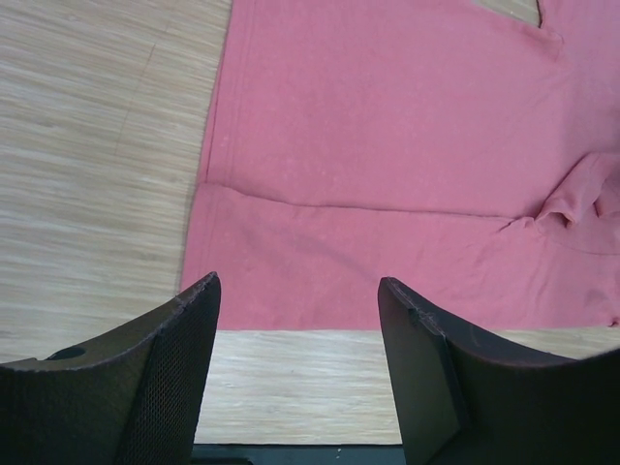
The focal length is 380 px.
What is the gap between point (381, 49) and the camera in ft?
1.286

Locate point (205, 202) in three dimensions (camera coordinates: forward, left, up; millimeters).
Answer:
(331, 91, 28)

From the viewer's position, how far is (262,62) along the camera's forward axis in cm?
35.1

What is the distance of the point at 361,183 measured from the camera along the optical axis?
1.249 ft

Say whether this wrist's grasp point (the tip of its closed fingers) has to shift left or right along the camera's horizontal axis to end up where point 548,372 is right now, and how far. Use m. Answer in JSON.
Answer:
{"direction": "right", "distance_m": 0.033}

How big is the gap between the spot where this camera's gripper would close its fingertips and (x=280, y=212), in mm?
208

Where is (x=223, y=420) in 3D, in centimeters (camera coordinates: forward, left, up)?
(33.4, 7.7, -16.5)

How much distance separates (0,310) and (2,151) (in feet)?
0.394

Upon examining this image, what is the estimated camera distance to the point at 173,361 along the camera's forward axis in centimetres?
9.3

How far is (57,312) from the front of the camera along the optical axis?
11.59 inches

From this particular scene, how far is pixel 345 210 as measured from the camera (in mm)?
373

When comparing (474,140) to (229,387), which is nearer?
(229,387)

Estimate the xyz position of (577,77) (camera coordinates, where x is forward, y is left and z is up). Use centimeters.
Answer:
(48.2, -34.2, 20.1)

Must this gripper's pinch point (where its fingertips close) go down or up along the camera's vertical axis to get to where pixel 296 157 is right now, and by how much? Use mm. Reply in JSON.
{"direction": "up", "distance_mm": 91}

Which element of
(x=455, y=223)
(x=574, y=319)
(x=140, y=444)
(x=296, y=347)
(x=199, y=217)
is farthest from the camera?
(x=574, y=319)

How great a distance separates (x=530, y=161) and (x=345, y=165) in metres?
0.243

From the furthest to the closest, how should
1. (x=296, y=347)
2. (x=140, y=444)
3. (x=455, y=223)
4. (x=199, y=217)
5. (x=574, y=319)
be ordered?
(x=574, y=319)
(x=455, y=223)
(x=296, y=347)
(x=199, y=217)
(x=140, y=444)

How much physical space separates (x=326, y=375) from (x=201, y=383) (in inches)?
10.43

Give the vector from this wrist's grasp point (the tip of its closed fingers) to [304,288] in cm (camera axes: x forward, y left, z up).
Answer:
(20.9, 0.2, -3.2)

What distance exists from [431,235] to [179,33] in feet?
1.014

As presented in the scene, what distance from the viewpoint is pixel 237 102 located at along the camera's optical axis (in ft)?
1.126

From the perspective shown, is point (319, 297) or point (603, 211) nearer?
point (319, 297)

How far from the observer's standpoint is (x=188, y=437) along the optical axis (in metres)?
0.104

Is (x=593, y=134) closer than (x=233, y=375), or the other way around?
(x=233, y=375)

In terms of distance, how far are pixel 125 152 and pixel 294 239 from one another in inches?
6.37

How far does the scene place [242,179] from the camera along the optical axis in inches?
13.50

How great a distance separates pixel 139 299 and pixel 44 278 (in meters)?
0.072
